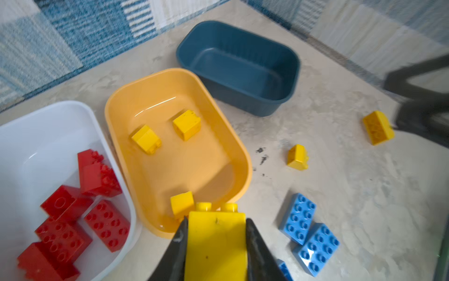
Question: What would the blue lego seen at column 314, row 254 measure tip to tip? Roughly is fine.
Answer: 6cm

